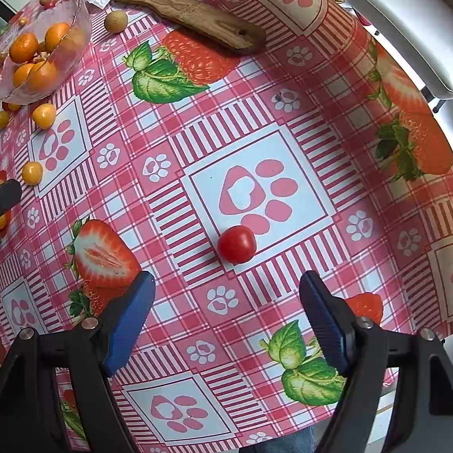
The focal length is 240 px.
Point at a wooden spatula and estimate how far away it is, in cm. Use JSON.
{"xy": [235, 34], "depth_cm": 14.5}
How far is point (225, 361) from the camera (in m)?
0.138
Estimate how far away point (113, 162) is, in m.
0.157
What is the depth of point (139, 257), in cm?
14.9
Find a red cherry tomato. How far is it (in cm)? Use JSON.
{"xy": [237, 243], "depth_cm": 12.8}
